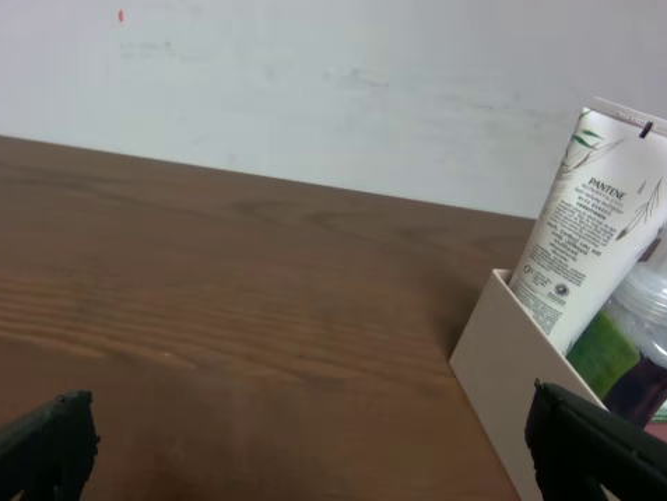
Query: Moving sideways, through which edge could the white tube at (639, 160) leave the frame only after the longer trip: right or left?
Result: left
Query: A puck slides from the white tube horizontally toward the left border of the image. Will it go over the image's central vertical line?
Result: yes
